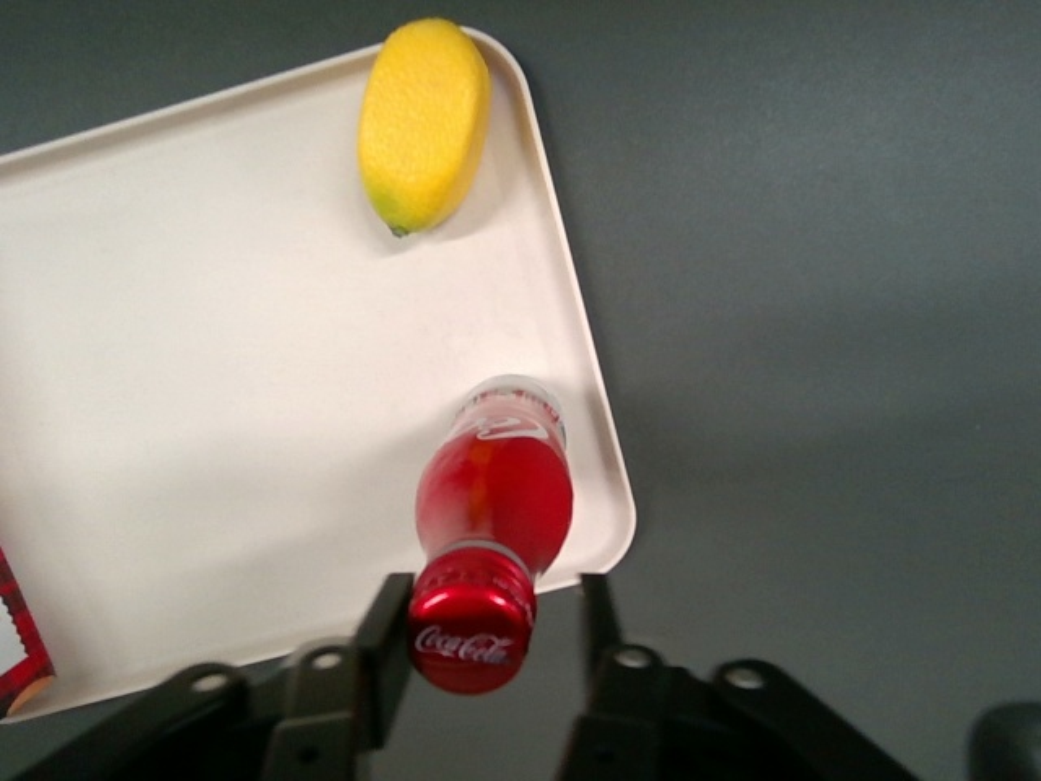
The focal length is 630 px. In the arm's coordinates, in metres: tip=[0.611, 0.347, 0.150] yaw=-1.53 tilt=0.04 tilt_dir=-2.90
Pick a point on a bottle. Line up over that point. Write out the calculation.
Bottle: pixel (493, 488)
Going straight down, the gripper lands at: (488, 606)
Offset right in the image ≈ 0.001 m
Offset up in the image ≈ 0.021 m
Image right, in the arm's axes = (cos(yaw), sin(yaw)) = (cos(-1.53), sin(-1.53)) = (0.041, -0.999)
Image up, in the arm's axes = (-sin(yaw), cos(yaw)) = (0.999, 0.041)
Move = offset right × image right + offset up × image up = 0.001 × (0.041, -0.999) + 0.021 × (0.999, 0.041) = (0.021, 0.000) m
New position = tip + move = (0.611, 0.347) + (0.021, 0.000) = (0.632, 0.347) m
Distance to move = √(0.021² + 0.000²) = 0.021 m
Lined up before moving (within 0.02 m)? 0.021 ≥ 0.02, so no
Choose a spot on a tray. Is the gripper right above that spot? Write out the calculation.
Tray: pixel (213, 326)
Going straight down, the gripper lands at: (488, 606)
Offset right in the image ≈ -0.136 m
Offset up in the image ≈ 0.063 m
Image right, in the arm's axes = (cos(yaw), sin(yaw)) = (cos(-1.53), sin(-1.53)) = (0.041, -0.999)
Image up, in the arm's axes = (-sin(yaw), cos(yaw)) = (0.999, 0.041)
Move = offset right × image right + offset up × image up = -0.136 × (0.041, -0.999) + 0.063 × (0.999, 0.041) = (0.057, 0.138) m
New position = tip + move = (0.611, 0.347) + (0.057, 0.138) = (0.668, 0.485) m
Distance to move = √(0.057² + 0.138²) = 0.149 m
Lined up (within 0.02 m)? 0.149 ≥ 0.02, so no
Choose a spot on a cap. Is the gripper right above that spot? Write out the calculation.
Cap: pixel (472, 635)
Going straight down, the gripper lands at: (488, 606)
Offset right in the image ≈ -0.002 m
Offset up in the image ≈ 0.006 m (measured in the arm's xy plane; from this camera angle, the point appears below the landing spot)
Image right, in the arm's axes = (cos(yaw), sin(yaw)) = (cos(-1.53), sin(-1.53)) = (0.041, -0.999)
Image up, in the arm's axes = (-sin(yaw), cos(yaw)) = (0.999, 0.041)
Move = offset right × image right + offset up × image up = -0.002 × (0.041, -0.999) + 0.006 × (0.999, 0.041) = (0.006, 0.002) m
New position = tip + move = (0.611, 0.347) + (0.006, 0.002) = (0.617, 0.349) m
Distance to move = √(0.006² + 0.002²) = 0.006 m
Lined up (within 0.02 m)? 0.006 < 0.02, so yes
